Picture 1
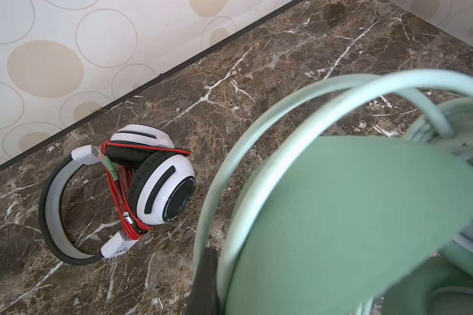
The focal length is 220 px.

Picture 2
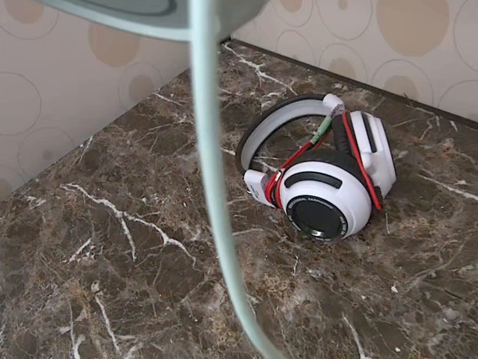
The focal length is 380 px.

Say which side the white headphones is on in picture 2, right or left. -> right
